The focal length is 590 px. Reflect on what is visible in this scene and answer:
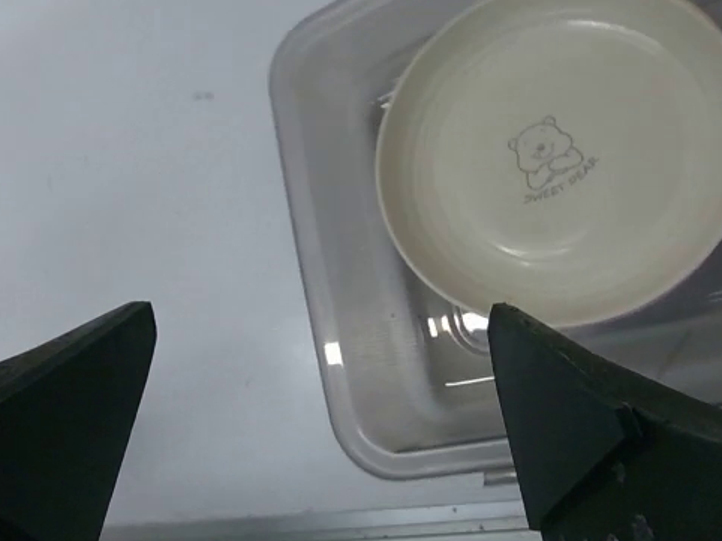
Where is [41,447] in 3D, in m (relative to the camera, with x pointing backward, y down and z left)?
(-0.095, 0.029, 0.052)

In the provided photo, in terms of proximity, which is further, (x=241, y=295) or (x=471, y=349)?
(x=241, y=295)

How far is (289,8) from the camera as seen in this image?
0.520 metres

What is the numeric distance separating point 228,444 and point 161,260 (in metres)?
0.187

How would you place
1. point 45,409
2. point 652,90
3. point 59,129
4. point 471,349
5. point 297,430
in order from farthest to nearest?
point 59,129 > point 297,430 > point 471,349 > point 652,90 > point 45,409

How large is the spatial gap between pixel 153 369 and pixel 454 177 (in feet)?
1.154

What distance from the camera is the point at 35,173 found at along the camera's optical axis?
0.679 m

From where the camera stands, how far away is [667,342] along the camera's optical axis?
361 mm

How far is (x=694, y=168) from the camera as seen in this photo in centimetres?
30.9

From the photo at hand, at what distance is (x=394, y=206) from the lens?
370mm

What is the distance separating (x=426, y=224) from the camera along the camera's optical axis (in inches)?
14.63

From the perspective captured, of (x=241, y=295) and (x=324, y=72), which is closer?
(x=324, y=72)

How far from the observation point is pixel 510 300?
13.65 inches

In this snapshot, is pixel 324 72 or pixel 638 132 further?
pixel 324 72

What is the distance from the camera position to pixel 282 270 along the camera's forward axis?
1.633 ft

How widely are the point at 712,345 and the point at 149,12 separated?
599 mm

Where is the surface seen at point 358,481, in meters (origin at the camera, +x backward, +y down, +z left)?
(-0.451, 0.159, 0.002)

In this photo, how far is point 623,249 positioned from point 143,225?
44.6 cm

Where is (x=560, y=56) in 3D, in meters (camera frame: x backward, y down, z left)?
(-0.346, -0.128, -0.119)

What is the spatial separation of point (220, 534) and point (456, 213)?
348 millimetres

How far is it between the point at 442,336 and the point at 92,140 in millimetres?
454

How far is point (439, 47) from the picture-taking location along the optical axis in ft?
1.187

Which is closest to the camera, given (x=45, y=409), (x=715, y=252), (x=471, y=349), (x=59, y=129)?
(x=45, y=409)
